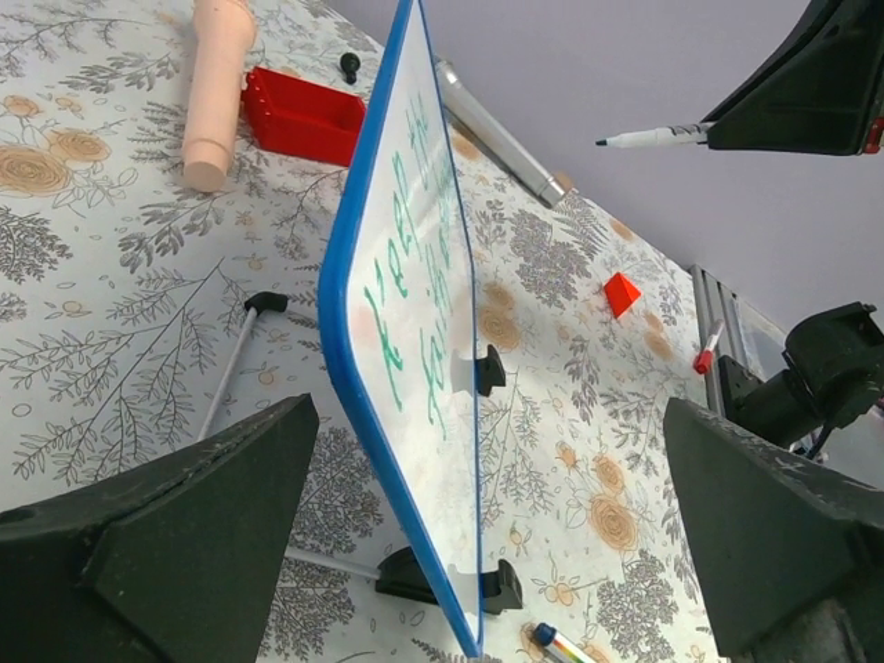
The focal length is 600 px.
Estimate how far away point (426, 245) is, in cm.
25.6
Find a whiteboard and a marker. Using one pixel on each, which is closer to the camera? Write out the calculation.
Whiteboard: at (395, 310), depth ≈ 18.4 cm
Marker: at (684, 134), depth ≈ 34.5 cm
Compare the depths: 18.4 < 34.5
Closer to the camera: whiteboard
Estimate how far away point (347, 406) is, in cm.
13.9
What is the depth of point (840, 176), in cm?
74.9
